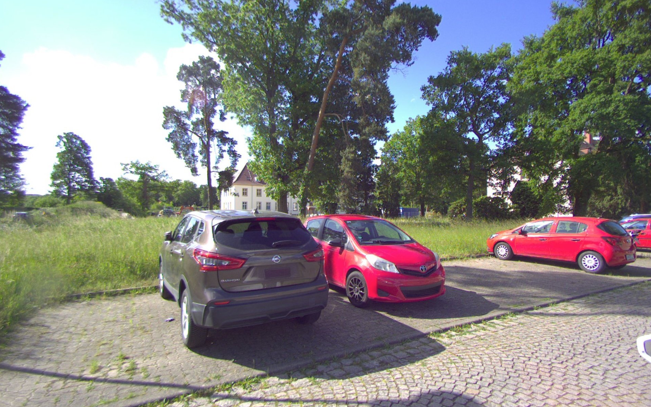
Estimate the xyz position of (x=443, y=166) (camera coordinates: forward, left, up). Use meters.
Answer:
(34.22, -11.99, 3.64)

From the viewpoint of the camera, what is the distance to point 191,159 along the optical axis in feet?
150

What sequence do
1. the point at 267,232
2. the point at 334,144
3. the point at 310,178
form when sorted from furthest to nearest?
the point at 310,178
the point at 334,144
the point at 267,232

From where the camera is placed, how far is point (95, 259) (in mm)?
7634

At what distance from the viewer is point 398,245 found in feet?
19.3

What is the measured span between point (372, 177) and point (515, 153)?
27.9 m

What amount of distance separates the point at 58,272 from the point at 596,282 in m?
11.4

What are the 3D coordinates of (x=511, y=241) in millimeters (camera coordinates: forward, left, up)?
(11044, -6134, -1197)

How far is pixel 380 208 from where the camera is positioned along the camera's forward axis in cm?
5744

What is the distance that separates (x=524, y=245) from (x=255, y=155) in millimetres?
28113

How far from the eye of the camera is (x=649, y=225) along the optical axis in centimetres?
1402

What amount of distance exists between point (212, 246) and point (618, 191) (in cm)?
5989

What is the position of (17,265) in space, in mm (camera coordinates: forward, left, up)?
(6378, 5810, -1125)

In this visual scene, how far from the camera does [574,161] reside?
3312 centimetres

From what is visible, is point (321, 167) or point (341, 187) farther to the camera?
point (321, 167)

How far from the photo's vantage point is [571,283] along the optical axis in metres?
7.35

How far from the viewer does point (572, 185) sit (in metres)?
32.9

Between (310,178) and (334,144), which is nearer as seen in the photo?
(334,144)

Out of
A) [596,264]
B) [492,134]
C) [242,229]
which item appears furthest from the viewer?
[492,134]

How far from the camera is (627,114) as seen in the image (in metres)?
29.5

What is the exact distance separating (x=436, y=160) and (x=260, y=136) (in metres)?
20.1

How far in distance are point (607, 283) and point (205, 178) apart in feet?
140

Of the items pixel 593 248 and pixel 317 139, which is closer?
pixel 593 248
